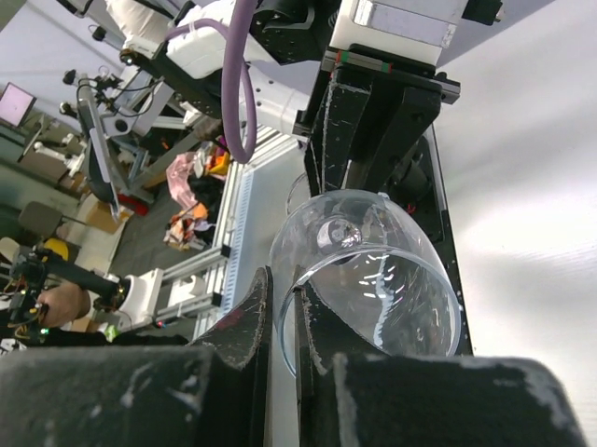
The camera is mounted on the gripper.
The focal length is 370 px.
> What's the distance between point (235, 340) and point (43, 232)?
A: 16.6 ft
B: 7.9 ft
A
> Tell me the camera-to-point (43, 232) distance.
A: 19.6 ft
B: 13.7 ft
B
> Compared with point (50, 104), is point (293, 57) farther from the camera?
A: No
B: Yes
A
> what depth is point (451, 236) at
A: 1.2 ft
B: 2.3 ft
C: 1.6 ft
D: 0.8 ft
C
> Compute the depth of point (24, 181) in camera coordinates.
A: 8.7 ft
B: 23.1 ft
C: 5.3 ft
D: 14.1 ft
D
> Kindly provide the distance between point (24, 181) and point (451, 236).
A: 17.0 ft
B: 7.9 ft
A
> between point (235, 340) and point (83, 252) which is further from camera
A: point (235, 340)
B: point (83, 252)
B
